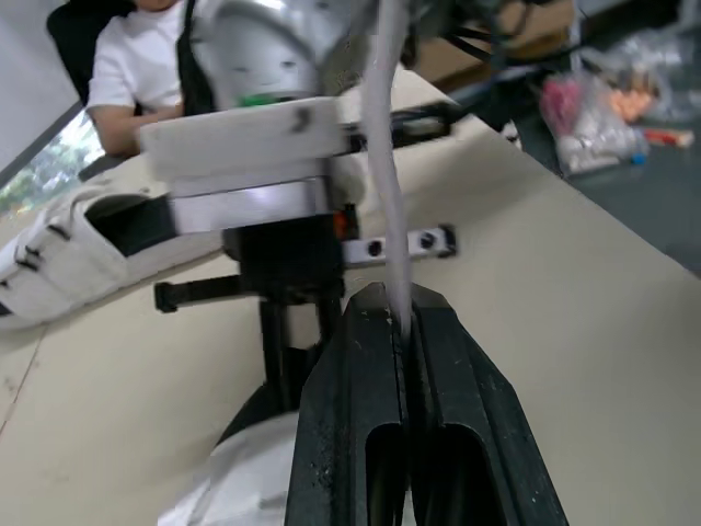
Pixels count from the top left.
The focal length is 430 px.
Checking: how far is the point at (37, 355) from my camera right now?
approximately 314 mm
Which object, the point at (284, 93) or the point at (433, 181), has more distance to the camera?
the point at (433, 181)
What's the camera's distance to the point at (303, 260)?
approximately 147 mm
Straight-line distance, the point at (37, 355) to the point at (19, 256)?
approximately 74 mm
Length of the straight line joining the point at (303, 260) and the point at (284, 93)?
approximately 63 mm
